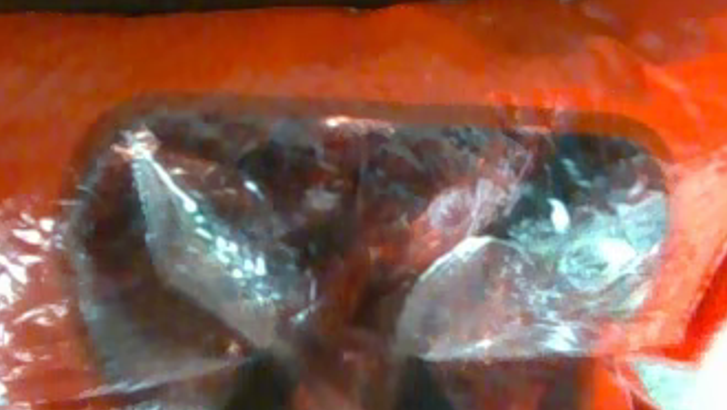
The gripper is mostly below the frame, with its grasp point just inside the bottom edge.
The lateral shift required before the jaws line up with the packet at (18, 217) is 0.034 metres left.
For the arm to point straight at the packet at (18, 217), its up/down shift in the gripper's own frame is 0.031 metres up.
